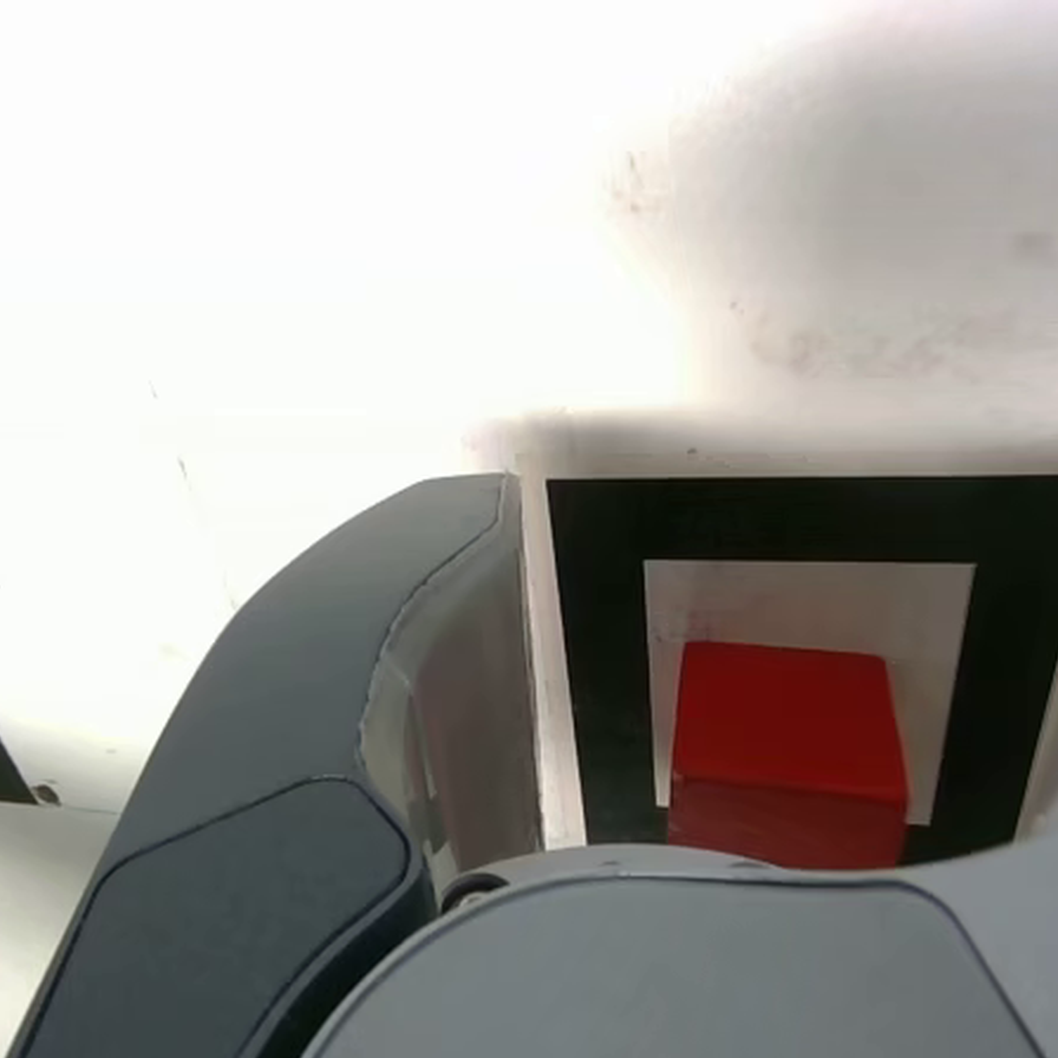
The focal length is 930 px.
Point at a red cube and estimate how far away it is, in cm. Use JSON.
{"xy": [787, 778], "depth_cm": 15.9}
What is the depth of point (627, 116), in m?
0.142
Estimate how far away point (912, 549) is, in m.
0.171
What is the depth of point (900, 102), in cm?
13.3
